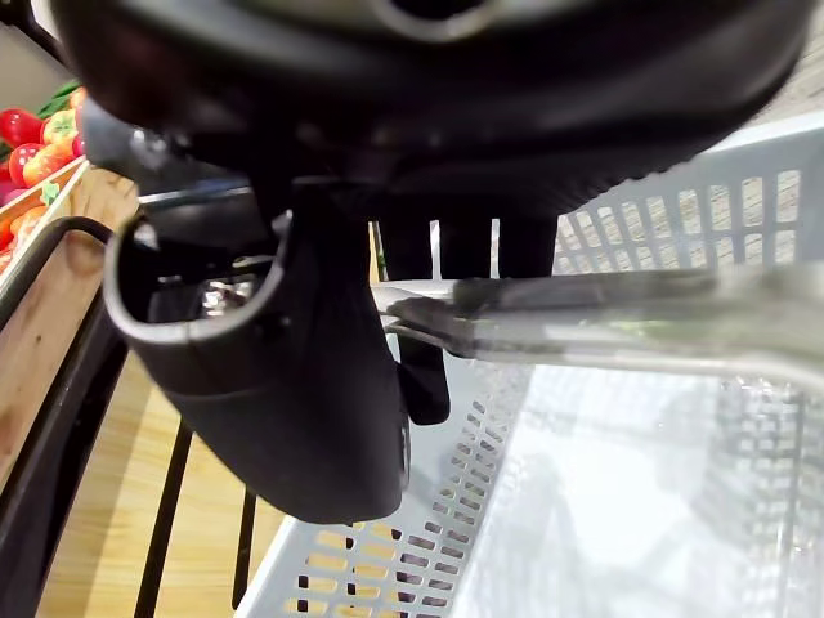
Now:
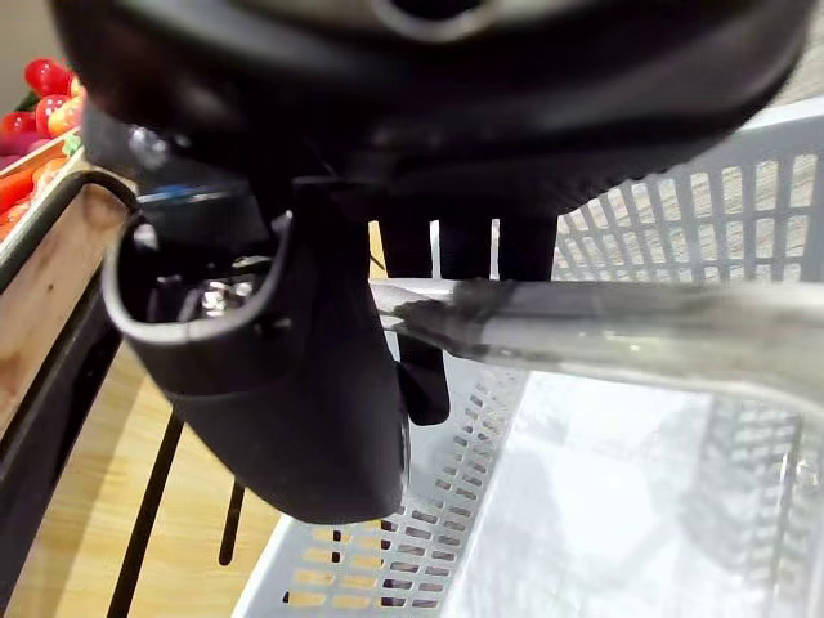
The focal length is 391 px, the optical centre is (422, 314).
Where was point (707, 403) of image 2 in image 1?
[713, 393]
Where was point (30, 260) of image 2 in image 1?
[16, 313]
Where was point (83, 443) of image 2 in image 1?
[82, 497]
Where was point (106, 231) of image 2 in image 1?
[91, 275]
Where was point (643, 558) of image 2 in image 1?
[669, 556]
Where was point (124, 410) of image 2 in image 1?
[122, 458]
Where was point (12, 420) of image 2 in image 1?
[8, 480]
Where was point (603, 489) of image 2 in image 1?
[620, 491]
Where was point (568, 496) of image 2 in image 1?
[586, 501]
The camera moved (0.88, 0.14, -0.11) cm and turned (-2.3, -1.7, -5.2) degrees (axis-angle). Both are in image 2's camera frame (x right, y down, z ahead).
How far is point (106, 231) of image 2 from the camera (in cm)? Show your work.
Same point in image 1: (91, 275)
Lens distortion: small
Without the rotation = (91, 275) rotated by (2.3, 1.7, 5.2) degrees = (114, 231)
Shift in x = 114 - 106 = 8 px, too small to triangulate
Depth ≈ 40.4 cm
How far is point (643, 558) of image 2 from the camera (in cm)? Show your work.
Same point in image 1: (669, 556)
Lens distortion: small
Without the rotation = (669, 556) rotated by (2.3, 1.7, 5.2) degrees = (657, 561)
Shift in x = 657 - 643 = 14 px
Pixels from centre = 657 - 422 = 235 px
Depth = (focal length × move right - pixels from centre × move ahead) / shift = (391 × 0.88 - 235 × (-0.11)) / 14 = (344.08 - (-25.85)) / 14 = 369.93 / 14 = 26.4 cm
